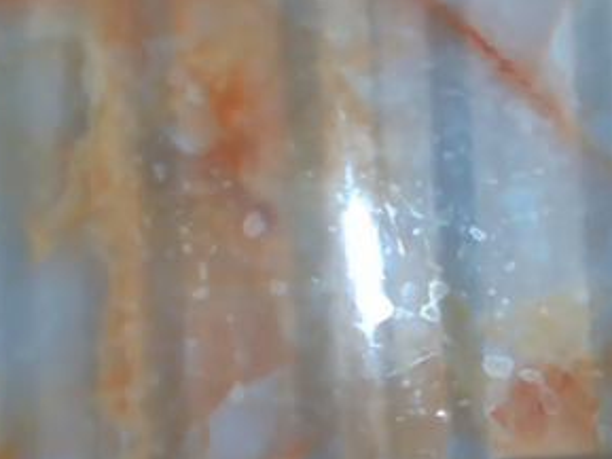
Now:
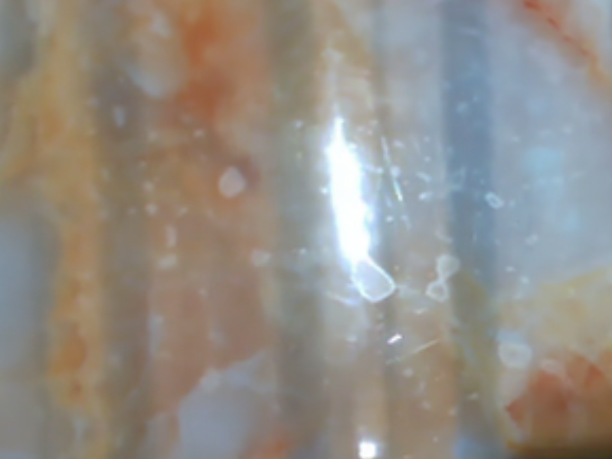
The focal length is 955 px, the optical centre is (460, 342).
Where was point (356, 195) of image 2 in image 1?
[359, 232]
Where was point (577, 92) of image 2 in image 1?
[546, 140]
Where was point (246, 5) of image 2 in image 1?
[265, 76]
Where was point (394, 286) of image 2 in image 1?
[393, 309]
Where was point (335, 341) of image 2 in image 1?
[343, 358]
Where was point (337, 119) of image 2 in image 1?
[344, 169]
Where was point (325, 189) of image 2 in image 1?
[332, 228]
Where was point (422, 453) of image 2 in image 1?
[419, 453]
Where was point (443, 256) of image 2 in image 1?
[434, 282]
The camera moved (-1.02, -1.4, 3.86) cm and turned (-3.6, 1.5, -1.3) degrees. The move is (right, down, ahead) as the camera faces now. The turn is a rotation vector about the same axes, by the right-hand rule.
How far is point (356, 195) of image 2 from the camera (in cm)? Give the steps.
In image 1: (359, 232)
Lens distortion: small
Corrected for the turn = (359, 232) rotated by (3.6, -1.5, 1.3) degrees = (336, 168)
Shift in y = 168 - 195 = -27 px
Pixels from centre = 168 - 342 = -174 px
Depth = (focal length * move down - pixels from centre * move ahead) / shift = (955 * (-1.4) - (-174) * 3.86) / (-27) = (-1337 - (-671.64)) / (-27) = -665.36 / (-27) = 24.6 cm
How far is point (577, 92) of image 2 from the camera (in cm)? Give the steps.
In image 1: (546, 140)
Lens distortion: small
Corrected for the turn = (546, 140) rotated by (3.6, -1.5, 1.3) degrees = (527, 79)
Shift in x = 527 - 577 = -50 px
Pixels from centre = 527 - 460 = 67 px
Depth = (focal length * move right - pixels from centre * move ahead) / shift = (955 * (-1.02) - 67 * 3.86) / (-50) = (-974.1 - 258.62) / (-50) = -1232.72 / (-50) = 24.7 cm
